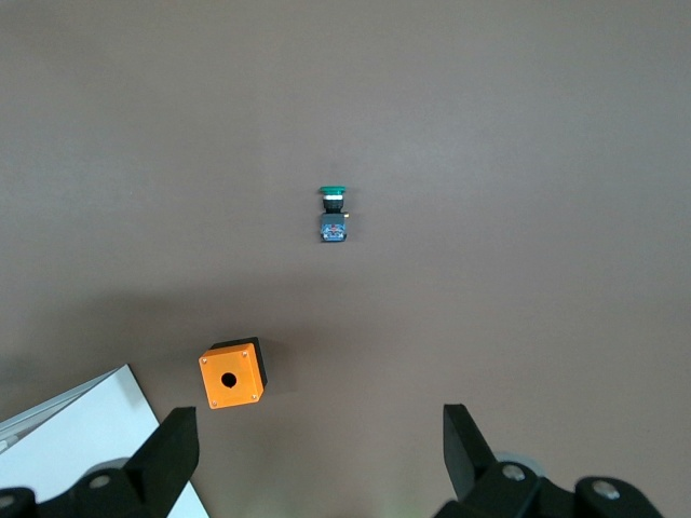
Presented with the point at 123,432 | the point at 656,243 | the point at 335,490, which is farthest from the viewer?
the point at 335,490

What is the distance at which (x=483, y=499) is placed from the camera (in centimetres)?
9.4

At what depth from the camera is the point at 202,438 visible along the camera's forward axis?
2.191ft

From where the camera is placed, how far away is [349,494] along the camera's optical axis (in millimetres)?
677

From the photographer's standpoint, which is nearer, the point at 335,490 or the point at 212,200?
the point at 212,200

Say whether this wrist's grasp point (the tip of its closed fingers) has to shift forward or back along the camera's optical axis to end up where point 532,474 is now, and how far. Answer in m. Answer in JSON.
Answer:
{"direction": "back", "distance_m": 0.060}

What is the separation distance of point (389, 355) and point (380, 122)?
13.69 inches

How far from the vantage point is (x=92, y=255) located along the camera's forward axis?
0.631 metres

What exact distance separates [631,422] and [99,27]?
991 mm

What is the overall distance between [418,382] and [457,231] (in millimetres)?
240

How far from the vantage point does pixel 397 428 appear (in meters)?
0.659

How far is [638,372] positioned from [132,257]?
2.614 feet

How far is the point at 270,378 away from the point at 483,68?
0.555m

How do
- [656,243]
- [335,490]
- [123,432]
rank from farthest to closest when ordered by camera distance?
[335,490] > [656,243] > [123,432]

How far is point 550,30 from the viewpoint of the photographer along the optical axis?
575mm

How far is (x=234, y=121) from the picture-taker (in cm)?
60.1

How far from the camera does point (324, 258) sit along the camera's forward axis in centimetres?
62.5

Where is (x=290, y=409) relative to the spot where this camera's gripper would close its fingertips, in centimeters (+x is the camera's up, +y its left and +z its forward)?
(-17.6, 7.9, 49.5)

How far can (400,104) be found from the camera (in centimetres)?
59.3

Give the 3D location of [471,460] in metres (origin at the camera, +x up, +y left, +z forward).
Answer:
(-0.055, -0.034, 0.115)

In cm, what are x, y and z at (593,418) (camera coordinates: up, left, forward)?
(-24.8, -38.6, 65.0)

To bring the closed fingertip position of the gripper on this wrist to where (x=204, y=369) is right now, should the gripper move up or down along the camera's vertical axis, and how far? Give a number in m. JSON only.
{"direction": "down", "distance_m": 0.094}

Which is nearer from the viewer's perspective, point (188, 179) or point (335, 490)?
point (188, 179)

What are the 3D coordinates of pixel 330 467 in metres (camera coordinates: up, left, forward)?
(-0.335, 0.028, 0.671)

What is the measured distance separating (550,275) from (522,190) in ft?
0.443

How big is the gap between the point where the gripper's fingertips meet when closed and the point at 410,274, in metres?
0.476
